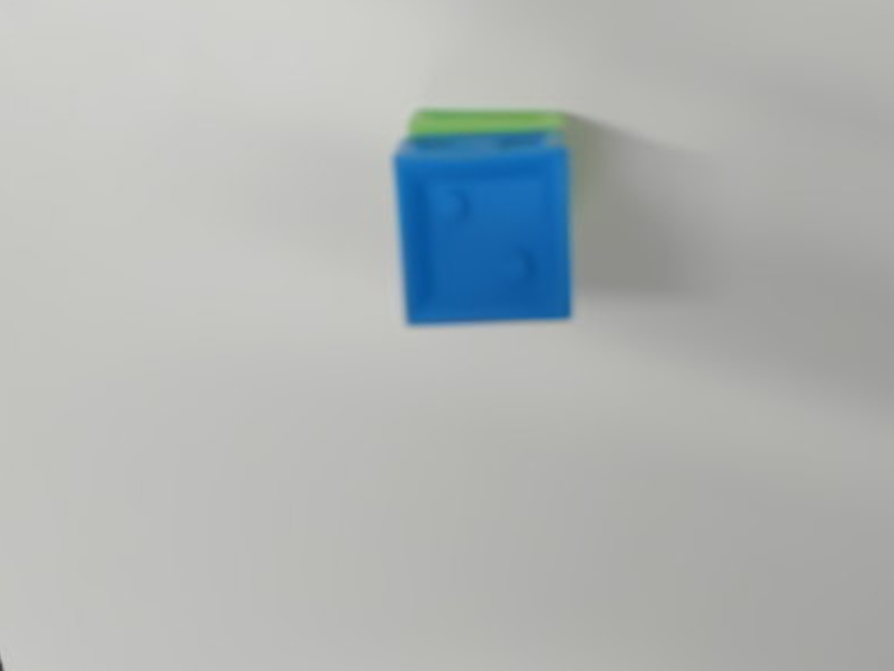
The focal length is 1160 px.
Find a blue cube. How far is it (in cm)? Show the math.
Location: (481, 198)
Opposite edges: (400, 230), (568, 225)
Span in the image = √((568 − 400)² + (230 − 225)²) = 168 px
Real span ≈ 5.2 cm
Distance from the camera = focal length × real span / span in the image = 1160 × 5.2 / 168 = 35.9 cm
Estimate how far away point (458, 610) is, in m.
0.521
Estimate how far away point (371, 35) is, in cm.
45.1
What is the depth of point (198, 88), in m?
0.457
